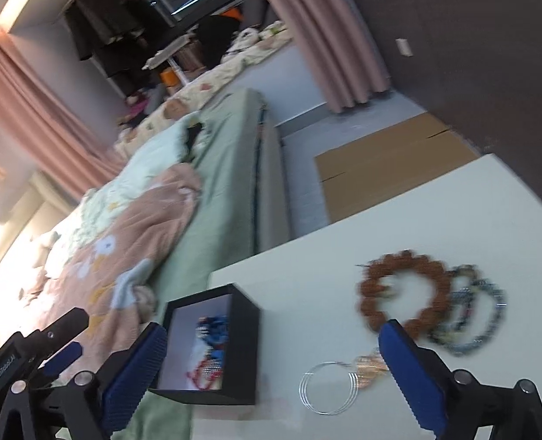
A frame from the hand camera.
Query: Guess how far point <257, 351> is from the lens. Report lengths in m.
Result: Somewhere near 0.258 meters.
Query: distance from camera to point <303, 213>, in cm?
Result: Looks like 113.7 centimeters.
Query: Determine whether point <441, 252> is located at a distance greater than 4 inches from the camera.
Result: Yep
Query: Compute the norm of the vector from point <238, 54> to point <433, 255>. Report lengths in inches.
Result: Approximately 67.3 inches.
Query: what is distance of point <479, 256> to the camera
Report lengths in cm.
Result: Around 19.9 centimeters.
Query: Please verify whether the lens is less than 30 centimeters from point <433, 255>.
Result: Yep
